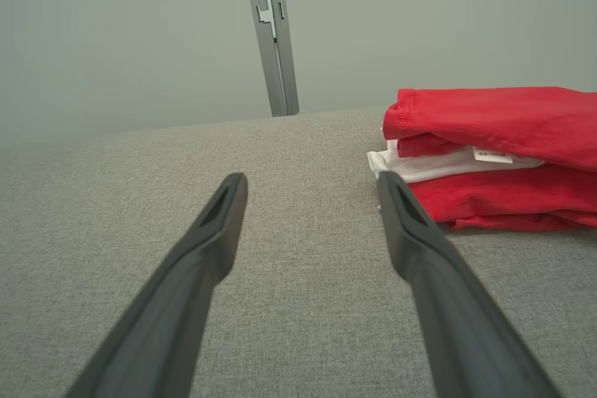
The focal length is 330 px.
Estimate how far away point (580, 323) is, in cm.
19.2
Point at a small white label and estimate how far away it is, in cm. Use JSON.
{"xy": [492, 155], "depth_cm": 23.0}
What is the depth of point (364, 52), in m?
0.656
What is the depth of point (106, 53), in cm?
65.0
